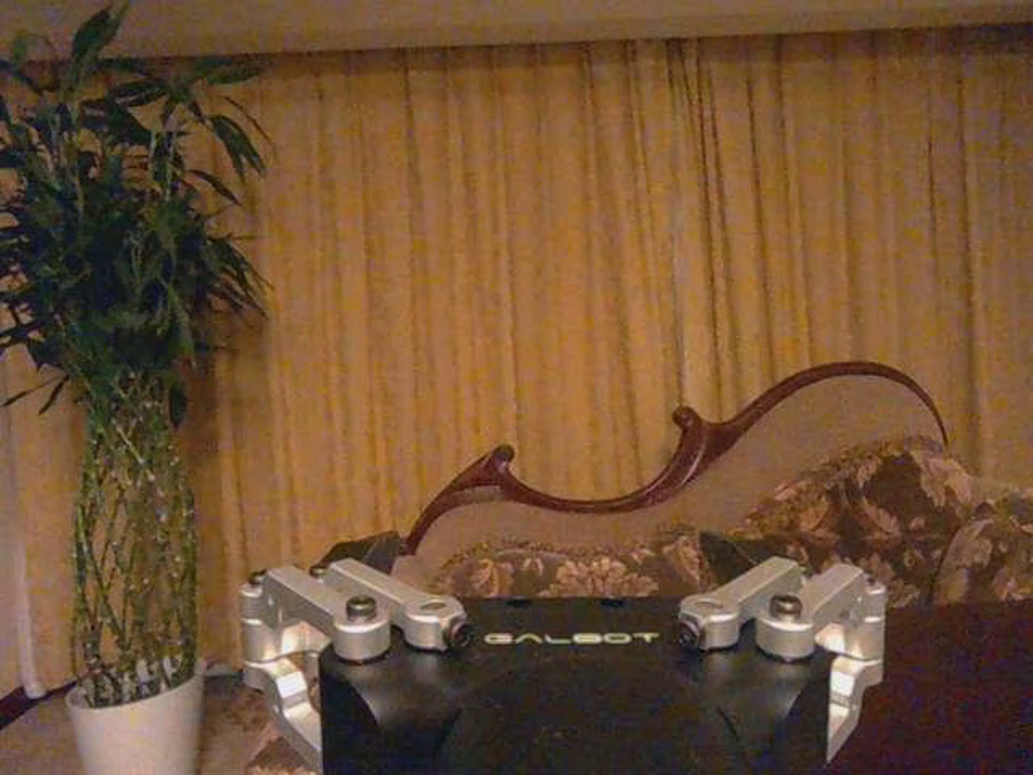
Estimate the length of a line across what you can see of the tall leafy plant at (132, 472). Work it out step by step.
Real size ≈ 166.4 cm
Opposite edges: (132, 60), (132, 699)
Apparent size = 699 - 60 = 639 px
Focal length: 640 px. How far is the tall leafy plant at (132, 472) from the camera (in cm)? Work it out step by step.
Depth = focal length * real size / apparent size = 640 * 166.4 / 639 = 166.7 cm
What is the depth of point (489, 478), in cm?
189.2
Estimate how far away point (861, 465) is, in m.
1.666
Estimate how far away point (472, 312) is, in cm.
238.9
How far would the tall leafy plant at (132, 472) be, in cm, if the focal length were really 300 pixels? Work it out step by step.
Depth = focal length * real size / apparent size = 300 * 166.4 / 639 = 78.1 cm
